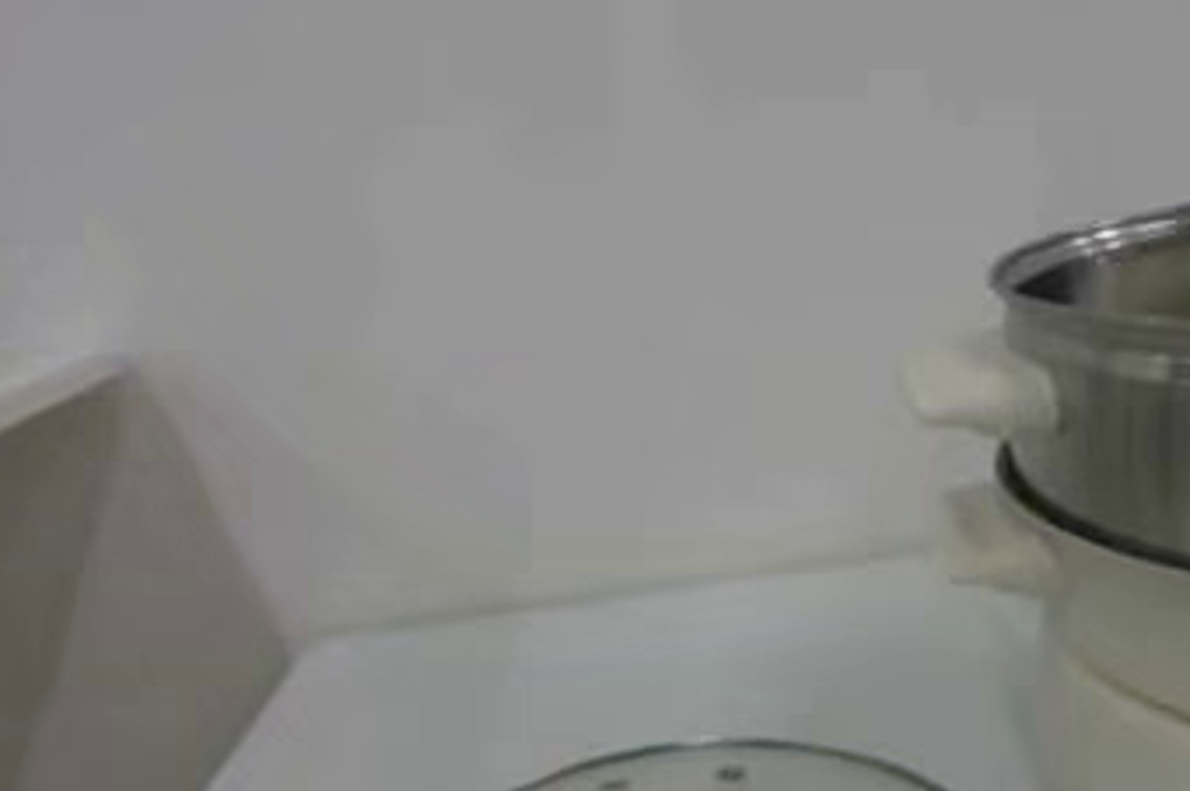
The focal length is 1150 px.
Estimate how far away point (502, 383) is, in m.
0.70
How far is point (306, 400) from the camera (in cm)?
70.5
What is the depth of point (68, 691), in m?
0.77
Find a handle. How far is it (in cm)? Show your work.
Location: (978, 386)
Edge pixels: (911, 400), (1049, 377)
Apparent size = √((1049 − 911)² + (400 − 377)²) = 140 px
Physical size ≈ 4.7 cm
Distance from the camera = focal length × physical size / apparent size = 1150 × 4.7 / 140 = 38.6 cm
